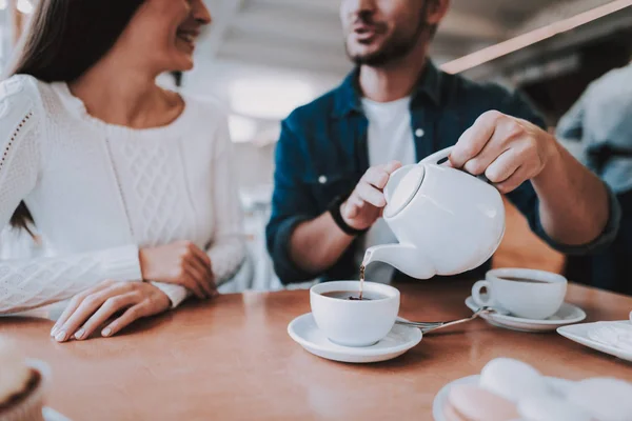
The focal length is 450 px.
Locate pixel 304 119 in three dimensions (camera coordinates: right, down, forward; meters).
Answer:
(-0.04, -0.29, 1.44)

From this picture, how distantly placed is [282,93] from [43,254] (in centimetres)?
819

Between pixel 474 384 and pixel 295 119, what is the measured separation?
1.12 m

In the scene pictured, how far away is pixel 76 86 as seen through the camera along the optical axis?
3.59 feet

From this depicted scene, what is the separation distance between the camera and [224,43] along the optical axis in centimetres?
690

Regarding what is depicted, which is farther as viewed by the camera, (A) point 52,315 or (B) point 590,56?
(B) point 590,56

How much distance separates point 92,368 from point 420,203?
0.47 meters

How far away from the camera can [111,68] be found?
1.11 meters

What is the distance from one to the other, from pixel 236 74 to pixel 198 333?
788 centimetres

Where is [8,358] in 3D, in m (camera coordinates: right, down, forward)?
(-0.23, 0.11, 0.34)

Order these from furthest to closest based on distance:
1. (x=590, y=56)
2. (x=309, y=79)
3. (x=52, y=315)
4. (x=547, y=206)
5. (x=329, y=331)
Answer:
(x=309, y=79)
(x=590, y=56)
(x=547, y=206)
(x=52, y=315)
(x=329, y=331)

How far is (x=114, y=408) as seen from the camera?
1.54ft

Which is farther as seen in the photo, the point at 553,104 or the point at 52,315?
the point at 553,104

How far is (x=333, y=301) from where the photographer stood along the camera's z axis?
0.60 m

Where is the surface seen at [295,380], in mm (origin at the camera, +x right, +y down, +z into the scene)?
(-25, 206, 551)

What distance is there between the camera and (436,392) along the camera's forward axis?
0.53 metres

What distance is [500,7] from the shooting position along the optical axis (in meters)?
5.76

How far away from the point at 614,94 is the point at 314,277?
129 cm

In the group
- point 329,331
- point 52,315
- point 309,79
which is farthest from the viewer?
point 309,79

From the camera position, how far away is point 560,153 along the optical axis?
93cm

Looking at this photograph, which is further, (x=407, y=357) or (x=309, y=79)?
(x=309, y=79)

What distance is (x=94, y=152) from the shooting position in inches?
41.4

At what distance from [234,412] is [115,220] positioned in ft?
2.45
